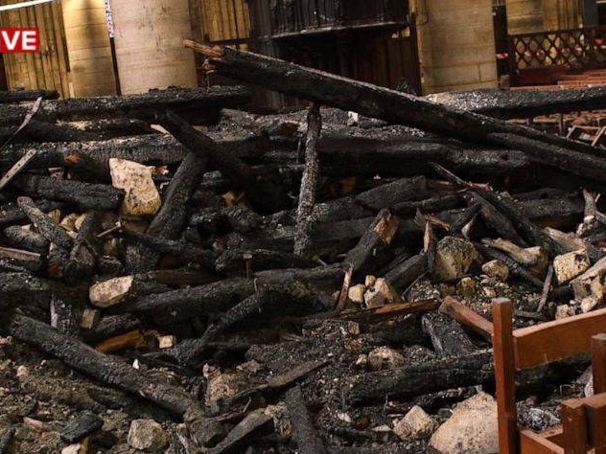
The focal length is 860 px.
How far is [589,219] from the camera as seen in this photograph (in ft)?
23.2

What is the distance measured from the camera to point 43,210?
698 cm

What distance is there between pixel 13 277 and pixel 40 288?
0.21m

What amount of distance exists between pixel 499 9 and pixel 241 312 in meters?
18.6

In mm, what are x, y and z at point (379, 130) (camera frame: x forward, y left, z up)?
(8394, -740, 936)

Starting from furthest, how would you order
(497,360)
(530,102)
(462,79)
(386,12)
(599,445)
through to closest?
(462,79)
(386,12)
(530,102)
(497,360)
(599,445)

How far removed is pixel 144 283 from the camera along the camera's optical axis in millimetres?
5828

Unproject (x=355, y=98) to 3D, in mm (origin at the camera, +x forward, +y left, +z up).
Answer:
(7194, -435, 1074)

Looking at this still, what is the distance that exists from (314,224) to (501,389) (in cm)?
386

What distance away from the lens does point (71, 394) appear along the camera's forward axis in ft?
15.8

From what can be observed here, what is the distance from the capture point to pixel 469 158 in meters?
7.65

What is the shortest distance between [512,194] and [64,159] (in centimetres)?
394

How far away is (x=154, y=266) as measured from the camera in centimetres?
620

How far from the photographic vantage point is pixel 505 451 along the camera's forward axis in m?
2.86

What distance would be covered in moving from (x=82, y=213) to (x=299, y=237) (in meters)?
1.85

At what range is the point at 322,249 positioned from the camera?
6561mm

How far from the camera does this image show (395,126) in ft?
28.1

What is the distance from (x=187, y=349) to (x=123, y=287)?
2.08ft

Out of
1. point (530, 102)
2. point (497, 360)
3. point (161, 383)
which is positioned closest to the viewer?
point (497, 360)

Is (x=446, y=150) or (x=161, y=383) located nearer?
(x=161, y=383)

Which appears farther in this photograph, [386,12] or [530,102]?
[386,12]

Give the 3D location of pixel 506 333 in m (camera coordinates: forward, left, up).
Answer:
(2.89, -0.68, -0.36)

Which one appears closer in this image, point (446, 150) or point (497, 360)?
point (497, 360)
